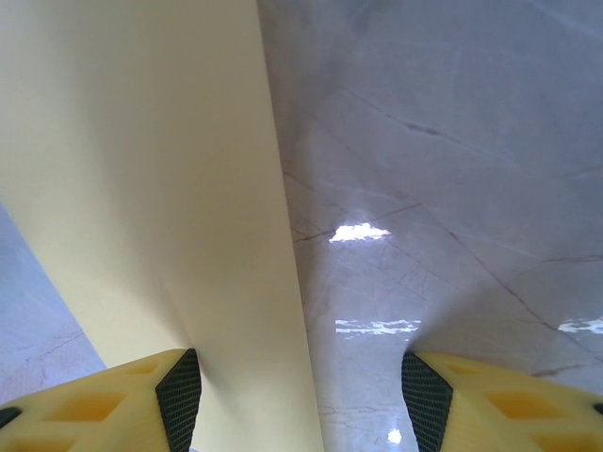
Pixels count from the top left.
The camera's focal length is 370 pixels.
[INFO] the paper near (141, 188) depth value: 3.3 inches
[INFO] the spot at pixel (142, 206) z-depth: 3.4 inches
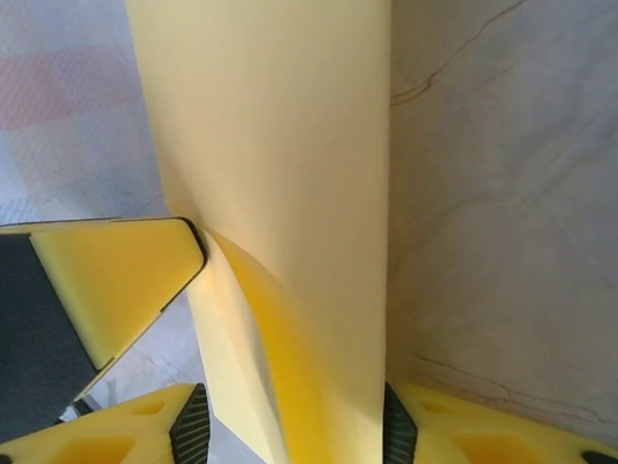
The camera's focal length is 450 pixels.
[INFO] the spot at pixel (60, 281) depth value: 3.9 inches
[INFO] the bent sheet near (267, 130) z-depth: 3.6 inches
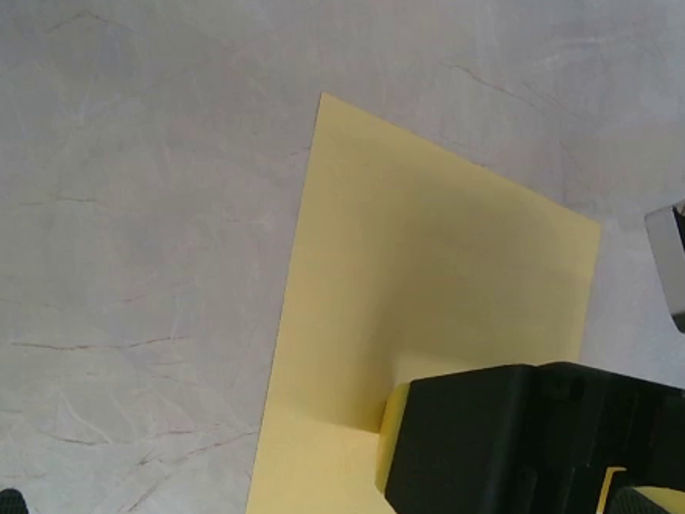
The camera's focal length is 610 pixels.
[INFO] the sheet near (427, 303) depth value: 9.0 inches
[INFO] the spot at pixel (337, 494) z-depth: 8.0 inches
